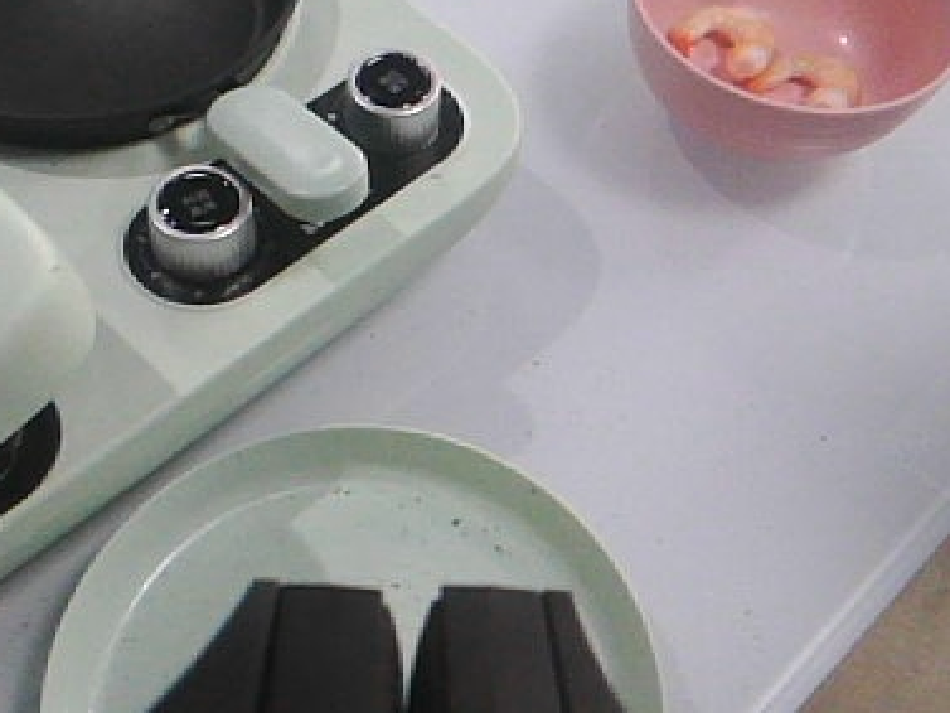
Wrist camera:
Q: Which side edge, left or right, would the silver knob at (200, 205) leave the frame through if it took the longest horizontal path out?
[A] right
[B] left
A: [A] right
Q: In standard image coordinates, is the x value of the silver knob greater than half the image width?
[A] no
[B] yes
A: [A] no
